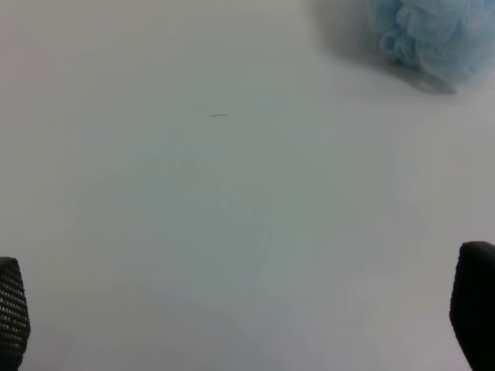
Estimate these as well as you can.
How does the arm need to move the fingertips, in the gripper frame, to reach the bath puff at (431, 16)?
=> 16.6 cm right, 1.5 cm up, 33.2 cm forward
